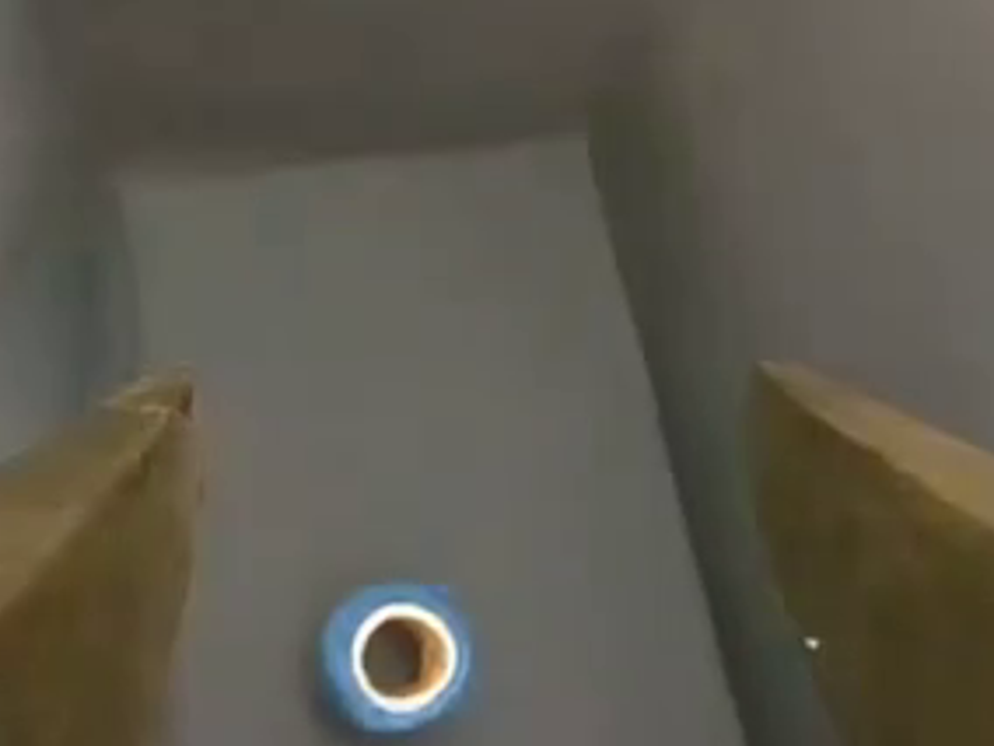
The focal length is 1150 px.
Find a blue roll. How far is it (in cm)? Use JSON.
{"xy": [400, 614], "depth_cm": 36.0}
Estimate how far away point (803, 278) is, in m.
0.348
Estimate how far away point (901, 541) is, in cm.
8.0
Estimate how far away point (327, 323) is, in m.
0.448
